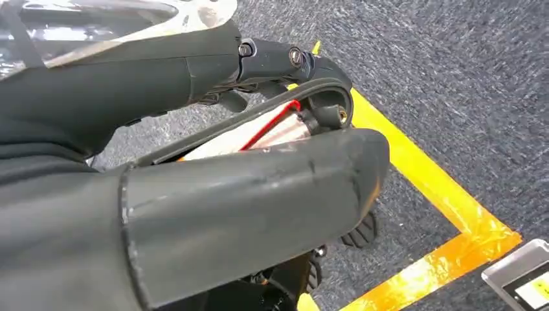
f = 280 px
What's the distance between the spot at 528,277 and the spot at 536,121 (millimeters)? No need to be exact.
259
Now find how far the spot at 398,41 is from the spot at 535,262. (Unit: millimeters) No need to be exact.
462
From this vantage point, how far off is the spot at 401,27 (millimeters)? No need to be exact.
574
What is the distance between the camera and the spot at 536,121 (millimeters)? No need to be exact.
463
